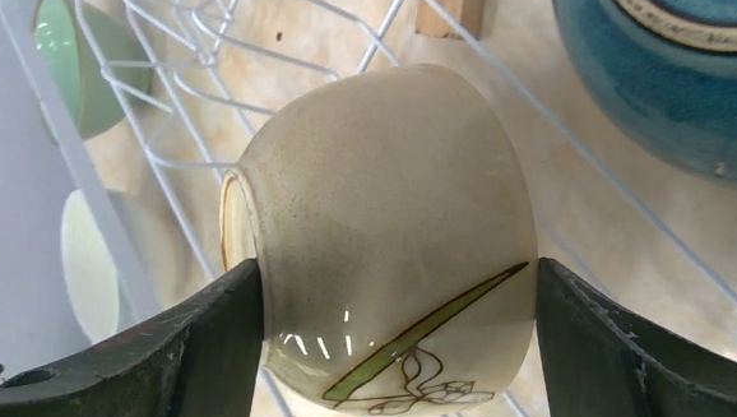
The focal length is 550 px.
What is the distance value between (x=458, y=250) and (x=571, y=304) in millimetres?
31

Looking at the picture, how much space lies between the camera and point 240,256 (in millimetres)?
153

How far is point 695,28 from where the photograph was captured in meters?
0.09

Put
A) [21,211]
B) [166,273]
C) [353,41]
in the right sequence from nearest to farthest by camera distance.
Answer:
[353,41] → [166,273] → [21,211]

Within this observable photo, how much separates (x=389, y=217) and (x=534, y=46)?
4.72 inches

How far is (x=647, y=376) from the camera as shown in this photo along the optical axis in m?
0.08

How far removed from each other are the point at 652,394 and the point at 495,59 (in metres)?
0.17

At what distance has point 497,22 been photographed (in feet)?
0.73

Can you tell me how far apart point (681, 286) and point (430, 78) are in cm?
11.4

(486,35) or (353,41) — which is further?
(353,41)

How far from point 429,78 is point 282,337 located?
0.08 m

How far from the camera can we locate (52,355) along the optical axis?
700mm

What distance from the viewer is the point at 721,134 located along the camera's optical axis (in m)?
0.09

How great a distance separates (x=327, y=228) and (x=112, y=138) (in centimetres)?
47.8

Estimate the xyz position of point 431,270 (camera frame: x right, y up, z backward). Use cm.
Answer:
(1.5, -1.5, -13.1)

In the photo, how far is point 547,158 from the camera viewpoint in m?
0.21

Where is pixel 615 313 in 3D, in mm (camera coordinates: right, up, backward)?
(46, -20, -100)

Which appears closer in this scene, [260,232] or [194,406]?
[194,406]

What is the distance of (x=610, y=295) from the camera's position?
202mm

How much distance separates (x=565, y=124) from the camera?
0.21 m

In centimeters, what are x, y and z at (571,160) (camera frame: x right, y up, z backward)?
(7.9, 1.9, -20.6)

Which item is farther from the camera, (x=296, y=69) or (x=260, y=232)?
(x=296, y=69)

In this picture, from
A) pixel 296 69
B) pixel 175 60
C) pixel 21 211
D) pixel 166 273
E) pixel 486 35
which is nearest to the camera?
pixel 486 35
